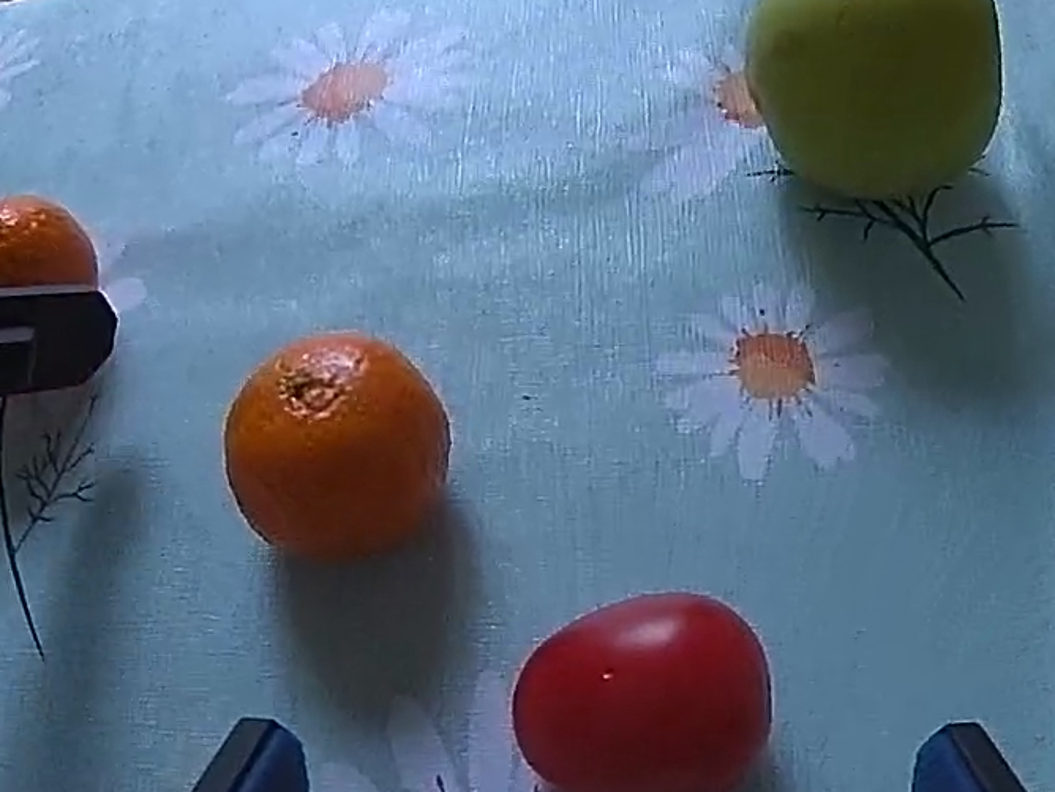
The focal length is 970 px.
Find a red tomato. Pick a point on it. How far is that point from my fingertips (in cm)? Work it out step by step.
Where the fingertips would meet: pixel (609, 755), depth: about 12.9 cm
Red tomato: pixel (640, 709), depth: about 12.2 cm
Forward = object depth - fingertip depth = 12.2 - 12.9 = -0.7 cm
Right of the fingertips: about 0.4 cm
Down from the fingertips: about -0.8 cm
Distance = sqrt(forward^2 + right^2 + down^2) = sqrt((-0.7)^2 + 0.4^2 + (-0.8)^2) = 1.1 cm
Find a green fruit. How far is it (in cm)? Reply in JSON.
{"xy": [877, 52], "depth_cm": 15.2}
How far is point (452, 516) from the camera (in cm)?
16.2
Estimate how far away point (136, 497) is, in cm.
16.8
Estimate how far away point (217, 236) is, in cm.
19.7
